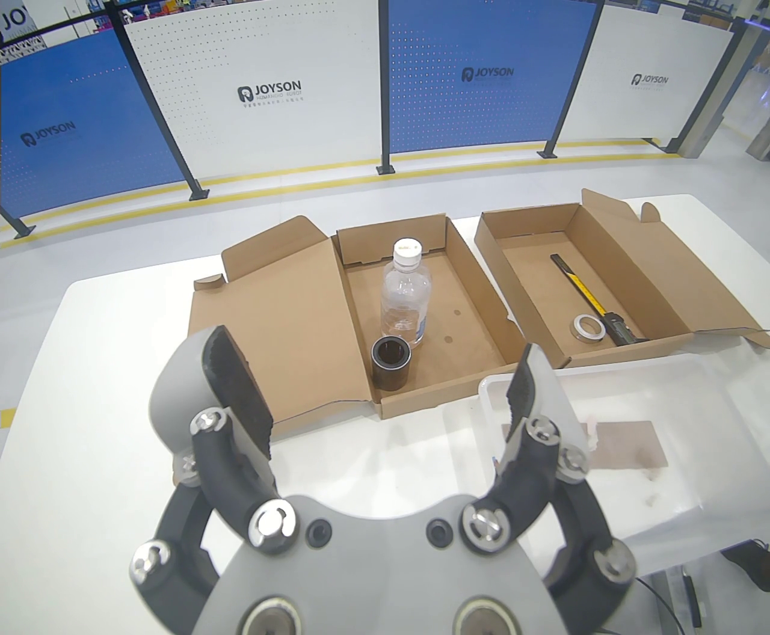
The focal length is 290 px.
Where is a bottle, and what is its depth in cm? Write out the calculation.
Position in the image: (407, 283)
Edges: (382, 288), (429, 296)
Size in the image = sqrt((429 - 382)^2 + (296 - 288)^2) = 48 px
True size: about 5.9 cm
Depth = focal length * true size / size in the image = 290 * 5.9 / 48 = 35.6 cm
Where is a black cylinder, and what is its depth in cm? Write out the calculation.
Position in the image: (391, 353)
Edges: (372, 363), (409, 363)
Size in the image = 409 - 372 = 37 px
True size: about 4.5 cm
Depth = focal length * true size / size in the image = 290 * 4.5 / 37 = 35.3 cm
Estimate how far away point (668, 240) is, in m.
0.58
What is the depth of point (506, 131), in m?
2.30
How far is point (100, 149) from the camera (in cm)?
182.1
